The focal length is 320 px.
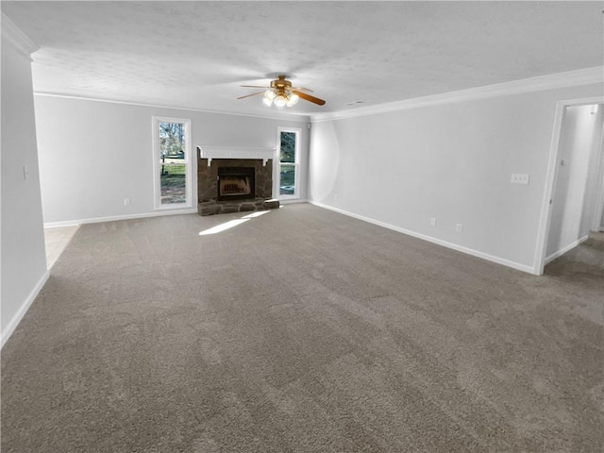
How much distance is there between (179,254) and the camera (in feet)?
14.3

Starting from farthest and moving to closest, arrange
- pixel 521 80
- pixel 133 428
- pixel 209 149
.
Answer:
pixel 209 149
pixel 521 80
pixel 133 428

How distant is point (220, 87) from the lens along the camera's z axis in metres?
4.61

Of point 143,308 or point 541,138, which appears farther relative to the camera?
point 541,138

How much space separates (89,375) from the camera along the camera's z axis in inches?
80.4

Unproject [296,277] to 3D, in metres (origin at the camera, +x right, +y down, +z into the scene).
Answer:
(-0.06, 0.59, 3.68)

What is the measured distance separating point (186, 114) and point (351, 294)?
530cm

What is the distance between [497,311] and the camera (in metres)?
3.03

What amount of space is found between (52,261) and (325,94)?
439 centimetres

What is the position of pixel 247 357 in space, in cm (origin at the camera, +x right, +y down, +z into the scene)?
(-38, 92, 226)

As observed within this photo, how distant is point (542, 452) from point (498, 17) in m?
2.60

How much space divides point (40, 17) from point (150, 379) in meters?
2.72

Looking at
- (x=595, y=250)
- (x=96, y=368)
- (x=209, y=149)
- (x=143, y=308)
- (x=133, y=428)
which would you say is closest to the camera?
(x=133, y=428)

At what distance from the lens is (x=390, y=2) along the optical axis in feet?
6.59

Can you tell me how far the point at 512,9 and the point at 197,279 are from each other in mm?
3508

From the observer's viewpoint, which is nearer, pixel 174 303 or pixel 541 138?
pixel 174 303

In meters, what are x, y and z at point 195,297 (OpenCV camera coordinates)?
(-1.03, 0.69, 3.13)

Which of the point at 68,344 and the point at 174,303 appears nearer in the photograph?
the point at 68,344

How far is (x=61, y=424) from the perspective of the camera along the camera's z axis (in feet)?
5.49

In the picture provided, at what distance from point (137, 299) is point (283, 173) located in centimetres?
592

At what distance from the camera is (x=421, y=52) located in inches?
115

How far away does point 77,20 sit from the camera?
2416 mm

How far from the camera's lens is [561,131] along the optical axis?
373cm
